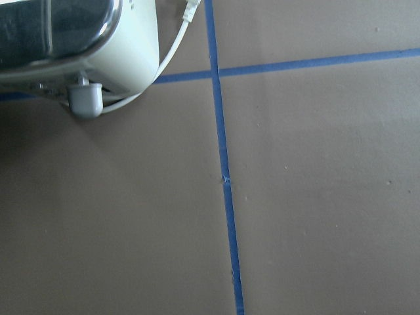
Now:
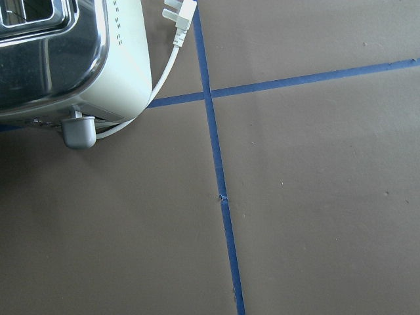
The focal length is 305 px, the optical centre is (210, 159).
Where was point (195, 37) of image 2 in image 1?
[206, 12]
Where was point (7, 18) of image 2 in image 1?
out of view
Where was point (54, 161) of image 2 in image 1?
[56, 133]
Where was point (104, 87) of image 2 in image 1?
[113, 54]
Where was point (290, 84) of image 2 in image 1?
[299, 67]
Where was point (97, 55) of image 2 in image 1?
[108, 18]
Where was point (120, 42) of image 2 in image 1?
[132, 7]
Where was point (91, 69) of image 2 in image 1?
[101, 33]
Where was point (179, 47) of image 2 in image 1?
[188, 22]
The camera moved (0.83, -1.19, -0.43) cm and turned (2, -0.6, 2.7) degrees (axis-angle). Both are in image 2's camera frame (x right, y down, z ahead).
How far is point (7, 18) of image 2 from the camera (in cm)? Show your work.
In image 1: out of view, so can't triangulate
Depth ~ 21.2 cm
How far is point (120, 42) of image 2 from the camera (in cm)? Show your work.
In image 1: (132, 7)
Lens distortion: small
Corrected for the turn = (132, 7) rotated by (-2, 0.6, -2.7) degrees = (130, 24)
Disparity in y = 24 - 42 = -18 px
Pixels from centre = 24 - 159 = -135 px
Depth = (focal length * move down - pixels from centre * move ahead) / disparity = (305 * (-1.19) - (-135) * (-0.43)) / (-18) = (-362.95 - 58.05) / (-18) = -421 / (-18) = 23.4 cm
